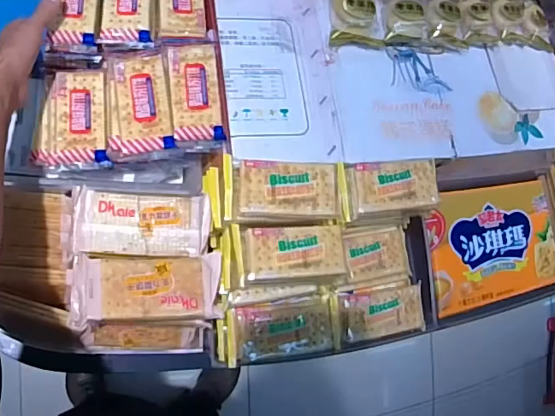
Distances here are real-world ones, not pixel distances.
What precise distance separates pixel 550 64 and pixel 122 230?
674 mm

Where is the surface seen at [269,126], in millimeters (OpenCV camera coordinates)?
(-9, -85, 550)

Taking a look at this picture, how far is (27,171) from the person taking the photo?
562 mm

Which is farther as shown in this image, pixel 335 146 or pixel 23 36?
pixel 335 146

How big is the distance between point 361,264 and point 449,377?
1.128 meters

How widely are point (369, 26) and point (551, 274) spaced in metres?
0.496

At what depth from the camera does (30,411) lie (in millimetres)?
1192

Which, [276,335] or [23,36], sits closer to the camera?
[23,36]

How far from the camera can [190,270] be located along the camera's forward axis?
0.517 metres

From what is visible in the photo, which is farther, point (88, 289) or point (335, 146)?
point (335, 146)

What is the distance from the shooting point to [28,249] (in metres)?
0.533

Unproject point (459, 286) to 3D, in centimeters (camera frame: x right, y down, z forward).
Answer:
(25.9, 11.7, 70.8)

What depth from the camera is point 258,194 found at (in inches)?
20.47

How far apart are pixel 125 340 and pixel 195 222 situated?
16.5cm

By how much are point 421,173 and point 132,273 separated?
0.330 meters

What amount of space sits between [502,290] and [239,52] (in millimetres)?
513

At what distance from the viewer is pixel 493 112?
2.202ft

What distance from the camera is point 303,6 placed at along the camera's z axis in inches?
23.50

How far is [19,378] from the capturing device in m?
1.169

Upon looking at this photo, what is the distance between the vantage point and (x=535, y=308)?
65.97 inches

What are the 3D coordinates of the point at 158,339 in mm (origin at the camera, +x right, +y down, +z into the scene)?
(-126, 153, 579)
